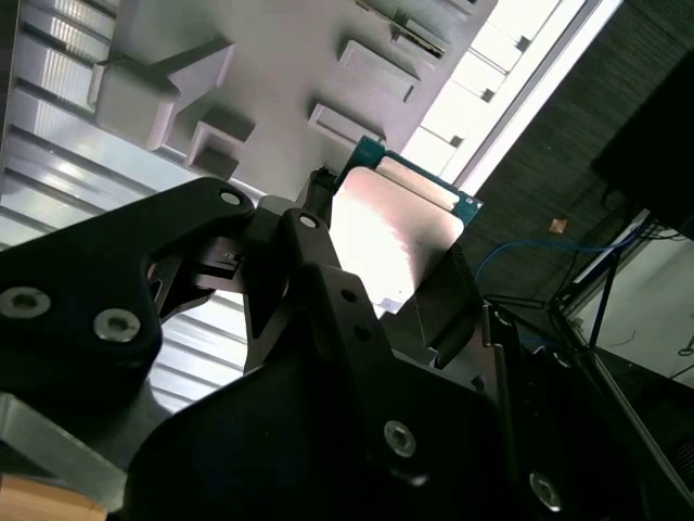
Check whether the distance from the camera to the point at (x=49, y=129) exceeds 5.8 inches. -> yes
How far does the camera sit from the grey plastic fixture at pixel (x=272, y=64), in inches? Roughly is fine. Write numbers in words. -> twelve inches
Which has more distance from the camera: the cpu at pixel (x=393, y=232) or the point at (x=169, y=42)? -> the point at (x=169, y=42)
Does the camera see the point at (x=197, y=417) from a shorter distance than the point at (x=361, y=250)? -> yes
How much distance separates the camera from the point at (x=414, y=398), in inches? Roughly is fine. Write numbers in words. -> three inches
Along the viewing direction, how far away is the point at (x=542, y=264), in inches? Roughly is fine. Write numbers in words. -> fifty-three inches
